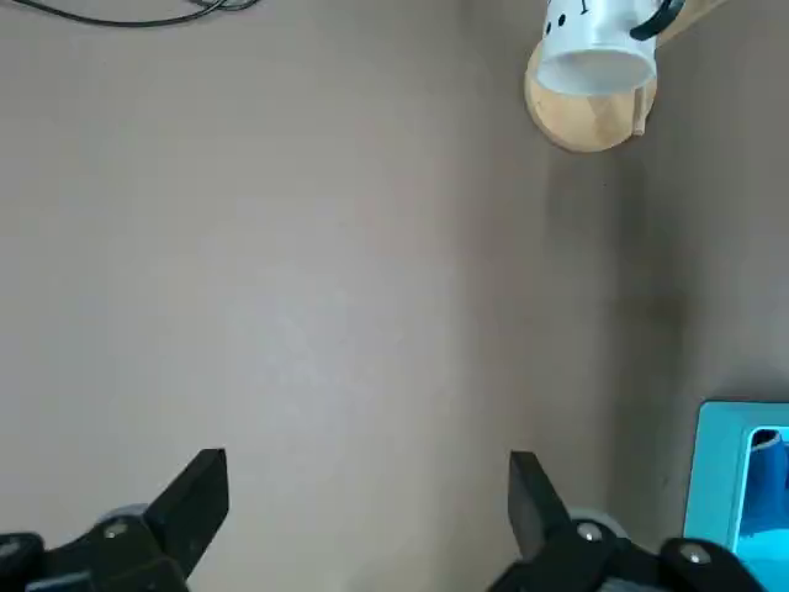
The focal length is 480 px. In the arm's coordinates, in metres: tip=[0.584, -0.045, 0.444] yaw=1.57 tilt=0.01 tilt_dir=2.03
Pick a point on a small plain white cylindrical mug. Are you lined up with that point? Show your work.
Small plain white cylindrical mug: pixel (596, 56)
Going straight down, the gripper lands at: (392, 300)
Gap right in the picture ≈ 0.165 m
Gap up in the picture ≈ 0.214 m
Picture right, in the arm's axes = (cos(yaw), sin(yaw)) = (cos(1.57), sin(1.57)) = (0.001, 1.000)
Picture up, in the arm's axes = (-sin(yaw), cos(yaw)) = (-1.000, 0.001)
Move = gap right · picture right + gap up · picture up = 0.165 · (0.001, 1.000) + 0.214 · (-1.000, 0.001) = (-0.214, 0.165) m
Target = tip + move = (0.584, -0.045) + (-0.214, 0.165) = (0.370, 0.120) m
Length of the move = √((-0.214)² + 0.165²) = 0.270 m
Lined up (within 0.02 m)? 0.270 ≥ 0.02, so no
